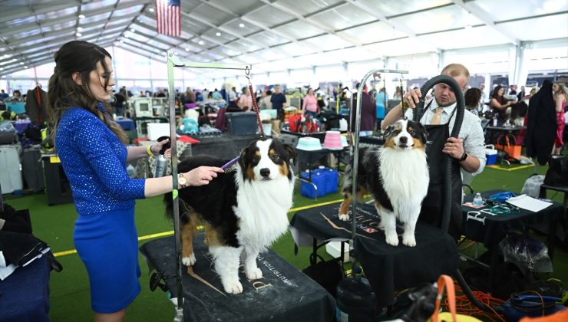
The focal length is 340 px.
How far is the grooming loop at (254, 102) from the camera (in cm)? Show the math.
Endpoints: (246, 67), (263, 138)
Actual size ≈ 34.4 cm
Apparent size = √((263 - 246)² + (138 - 67)²) = 73 px
Depth = focal length × actual size / apparent size = 340 × 34.4 / 73 = 160.2 cm
